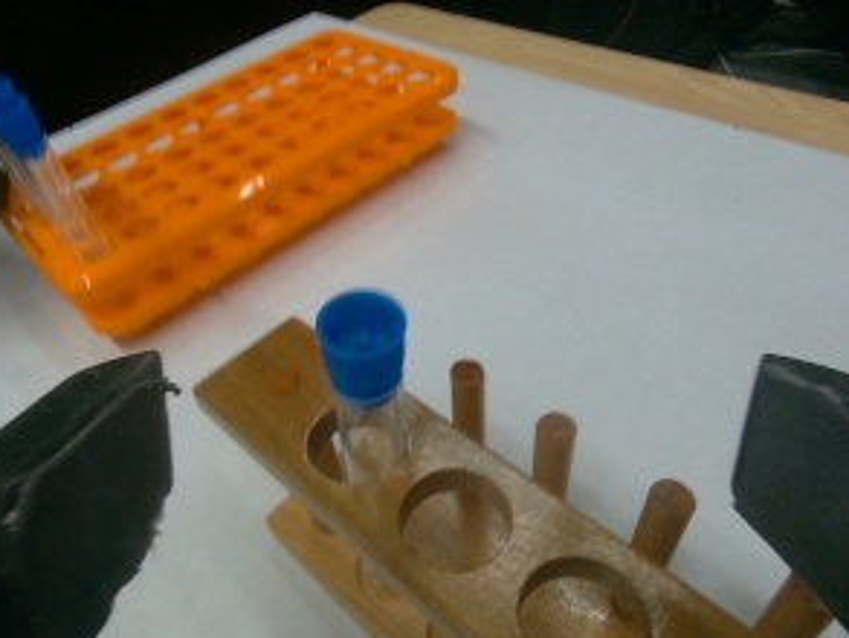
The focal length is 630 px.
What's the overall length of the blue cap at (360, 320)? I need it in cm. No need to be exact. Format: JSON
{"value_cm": 2}
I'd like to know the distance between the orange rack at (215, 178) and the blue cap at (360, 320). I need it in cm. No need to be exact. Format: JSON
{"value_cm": 23}
